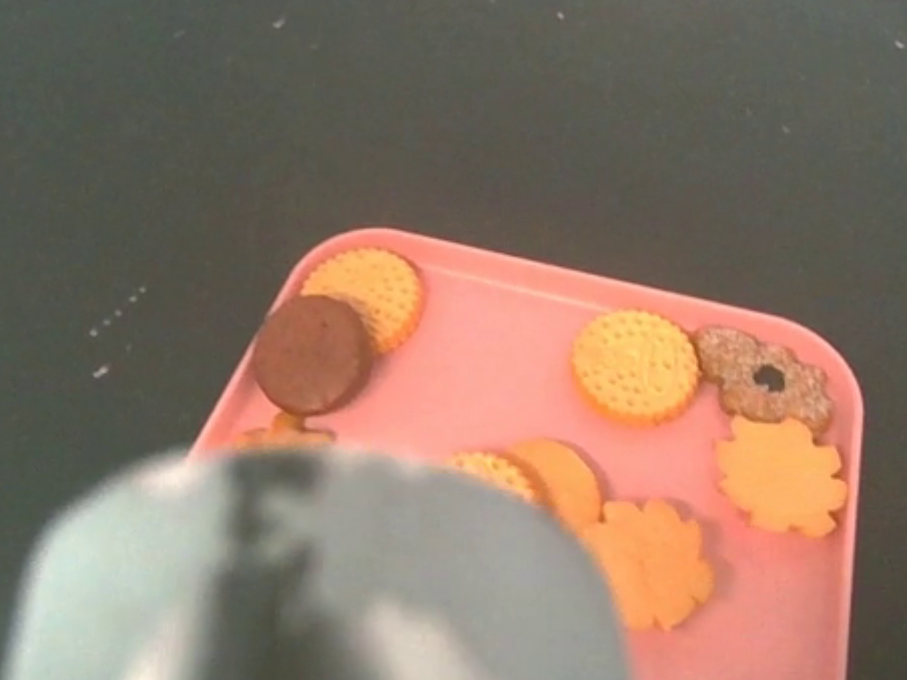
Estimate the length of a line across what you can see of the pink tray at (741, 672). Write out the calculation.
Physical size ~ 21.5 cm
Edges: (394, 230), (847, 624)
Size in pixels = sqrt((847 - 394)**2 + (624 - 230)**2) = 600 px
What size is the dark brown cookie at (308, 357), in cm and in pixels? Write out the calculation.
Physical size ~ 4.2 cm
Edges: (263, 388), (361, 322)
Size in pixels = sqrt((361 - 263)**2 + (388 - 322)**2) = 118 px
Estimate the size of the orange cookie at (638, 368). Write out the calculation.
Physical size ~ 4.6 cm
Edges: (572, 368), (699, 368)
Size in pixels = 699 - 572 = 127 px
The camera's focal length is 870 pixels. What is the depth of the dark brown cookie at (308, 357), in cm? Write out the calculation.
Distance from the camera = focal length * physical size / size in pixels = 870 * 4.2 / 118 = 31.0 cm
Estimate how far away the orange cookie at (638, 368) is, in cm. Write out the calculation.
Distance from the camera = focal length * physical size / size in pixels = 870 * 4.6 / 127 = 31.5 cm
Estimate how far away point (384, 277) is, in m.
0.344
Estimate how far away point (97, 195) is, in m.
0.401
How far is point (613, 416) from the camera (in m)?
0.307
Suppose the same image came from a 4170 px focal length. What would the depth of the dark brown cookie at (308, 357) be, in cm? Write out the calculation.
Distance from the camera = focal length * physical size / size in pixels = 4170 * 4.2 / 118 = 148.4 cm
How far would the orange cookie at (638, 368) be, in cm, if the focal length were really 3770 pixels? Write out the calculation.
Distance from the camera = focal length * physical size / size in pixels = 3770 * 4.6 / 127 = 136.6 cm
